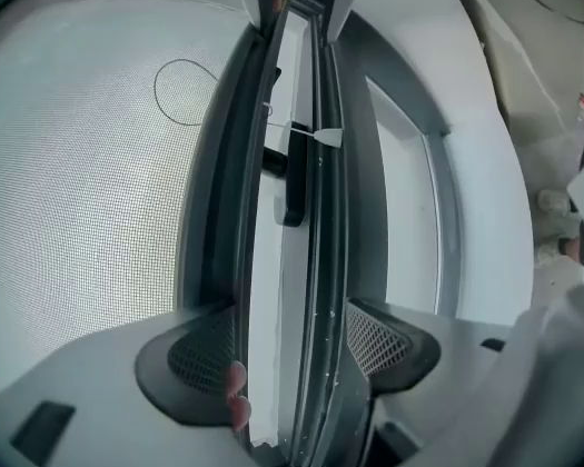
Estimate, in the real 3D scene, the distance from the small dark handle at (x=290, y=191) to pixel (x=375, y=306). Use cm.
I get 11.5cm.

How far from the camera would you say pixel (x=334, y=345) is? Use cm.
Its depth is about 12.7cm.

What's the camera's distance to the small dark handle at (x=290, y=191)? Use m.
0.152m from the camera.

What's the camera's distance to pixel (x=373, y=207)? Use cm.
Looks like 16.0cm.

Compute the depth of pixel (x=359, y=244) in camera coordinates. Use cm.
13.5cm, roughly.

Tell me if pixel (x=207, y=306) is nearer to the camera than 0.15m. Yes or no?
Yes

